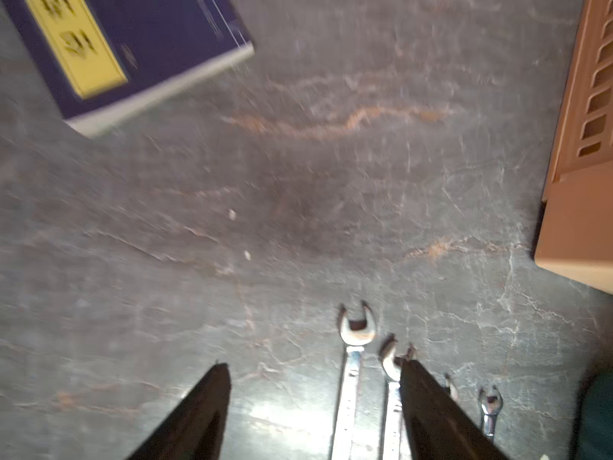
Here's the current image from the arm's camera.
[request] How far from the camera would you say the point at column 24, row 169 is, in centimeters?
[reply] roughly 18.1 cm
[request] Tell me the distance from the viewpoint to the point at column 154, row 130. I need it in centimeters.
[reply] roughly 18.9 cm
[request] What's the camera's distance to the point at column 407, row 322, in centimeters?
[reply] roughly 19.0 cm
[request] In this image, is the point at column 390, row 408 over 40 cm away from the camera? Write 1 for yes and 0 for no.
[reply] 0
